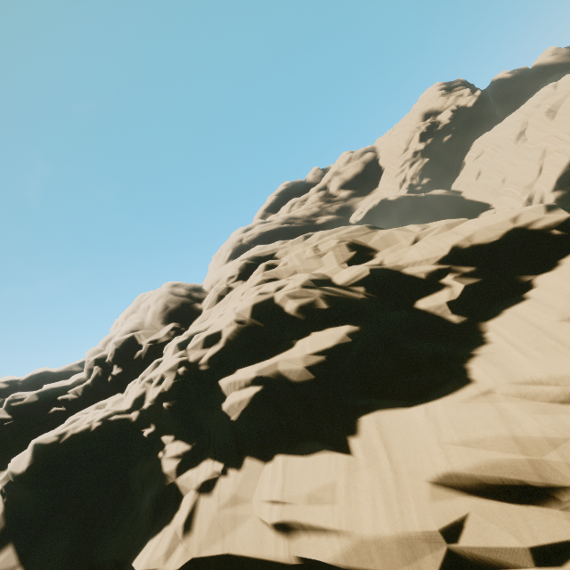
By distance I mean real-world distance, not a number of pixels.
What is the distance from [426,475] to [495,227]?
9.73m

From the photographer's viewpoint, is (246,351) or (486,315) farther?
(246,351)

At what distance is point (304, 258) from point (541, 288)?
1053cm

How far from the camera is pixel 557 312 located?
7.89m

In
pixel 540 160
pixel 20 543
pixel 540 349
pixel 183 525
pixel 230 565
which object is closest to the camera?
pixel 540 349

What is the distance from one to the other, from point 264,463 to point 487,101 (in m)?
84.8

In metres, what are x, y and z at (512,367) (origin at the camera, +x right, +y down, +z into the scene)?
(5.55, 2.01, 6.95)

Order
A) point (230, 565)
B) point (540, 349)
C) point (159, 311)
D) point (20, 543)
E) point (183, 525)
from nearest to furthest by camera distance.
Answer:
point (540, 349), point (230, 565), point (183, 525), point (20, 543), point (159, 311)

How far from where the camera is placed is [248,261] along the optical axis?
800 inches

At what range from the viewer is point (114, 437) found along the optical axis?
12.8 metres

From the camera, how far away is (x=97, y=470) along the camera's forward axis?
12430 mm

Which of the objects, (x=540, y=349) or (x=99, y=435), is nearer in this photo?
(x=540, y=349)

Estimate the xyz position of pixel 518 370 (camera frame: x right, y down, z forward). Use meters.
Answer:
(5.51, 2.03, 6.72)

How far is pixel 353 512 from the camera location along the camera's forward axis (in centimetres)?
634

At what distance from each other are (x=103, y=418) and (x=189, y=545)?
7.39 meters

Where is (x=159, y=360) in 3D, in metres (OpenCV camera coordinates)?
(-6.38, 3.84, 14.53)

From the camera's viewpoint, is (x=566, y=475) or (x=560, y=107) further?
(x=560, y=107)

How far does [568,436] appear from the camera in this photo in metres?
5.14

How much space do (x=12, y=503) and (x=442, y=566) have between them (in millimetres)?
16408

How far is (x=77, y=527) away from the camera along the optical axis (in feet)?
36.3

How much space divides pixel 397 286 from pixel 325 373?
487cm

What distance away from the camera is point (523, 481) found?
511 cm

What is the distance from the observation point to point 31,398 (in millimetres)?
18672
